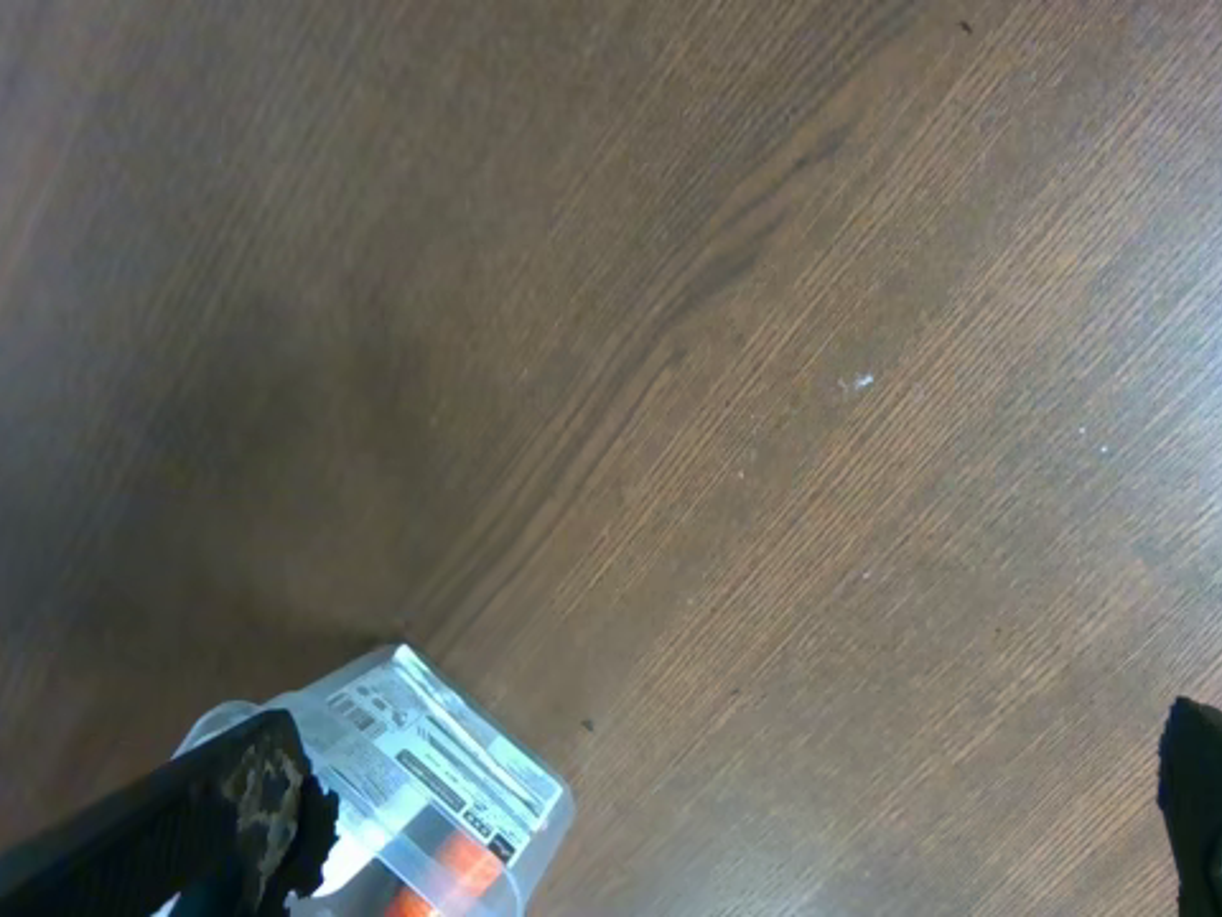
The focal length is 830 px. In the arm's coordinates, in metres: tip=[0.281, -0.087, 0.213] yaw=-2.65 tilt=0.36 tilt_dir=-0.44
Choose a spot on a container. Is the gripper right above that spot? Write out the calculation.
Container: at (459, 806)
Spot straight below the gripper: (834, 466)
Gap right in the picture ≈ -0.125 m
Gap up in the picture ≈ -0.120 m
Picture right, in the arm's axes = (cos(yaw), sin(yaw)) = (cos(-2.65), sin(-2.65)) = (-0.882, -0.472)
Picture up, in the arm's axes = (-sin(yaw), cos(yaw)) = (0.472, -0.882)
Move = gap right × picture right + gap up × picture up = -0.125 × (-0.882, -0.472) + (-0.120) × (0.472, -0.882) = (0.054, 0.165) m
New position = tip + move = (0.281, -0.087) + (0.054, 0.165) = (0.335, 0.078) m
Length of the move = √(0.054² + 0.165²) = 0.174 m
Lined up (within 0.02 m)? 0.174 ≥ 0.02, so no
